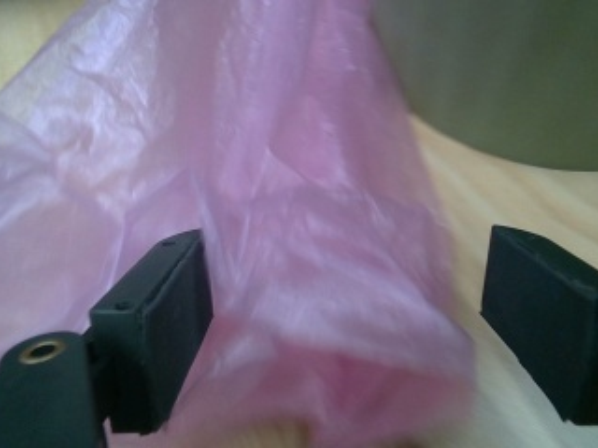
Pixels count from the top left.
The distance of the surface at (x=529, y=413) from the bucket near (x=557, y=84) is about 10.1 centimetres.
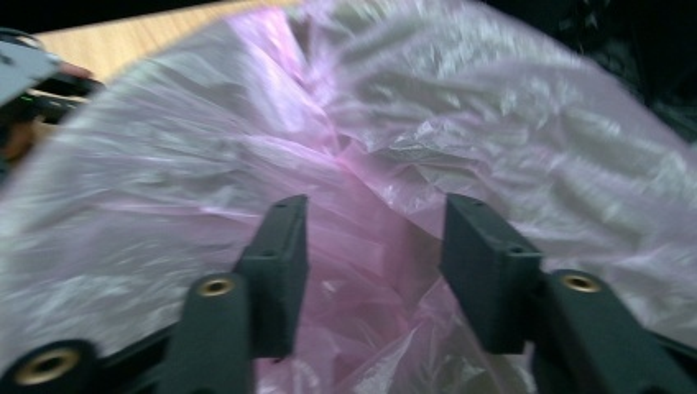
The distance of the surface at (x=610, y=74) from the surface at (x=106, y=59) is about 183.9 centimetres.
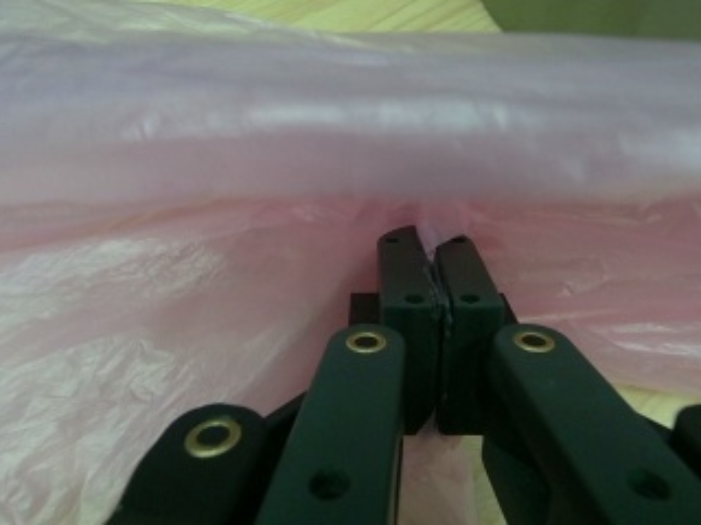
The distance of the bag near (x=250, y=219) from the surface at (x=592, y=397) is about 10.3 centimetres.
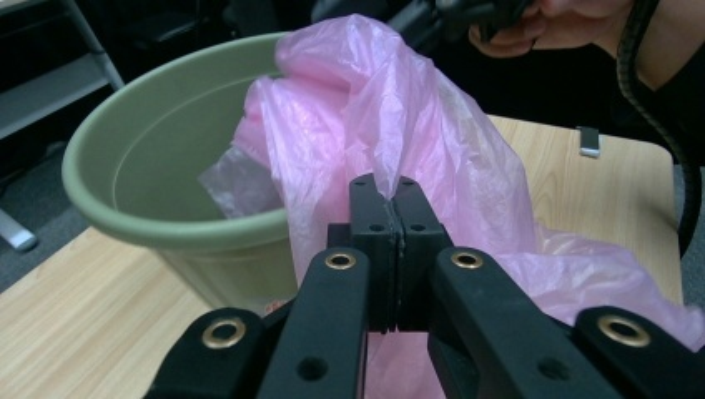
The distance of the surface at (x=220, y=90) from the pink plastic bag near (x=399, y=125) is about 23.3 centimetres.
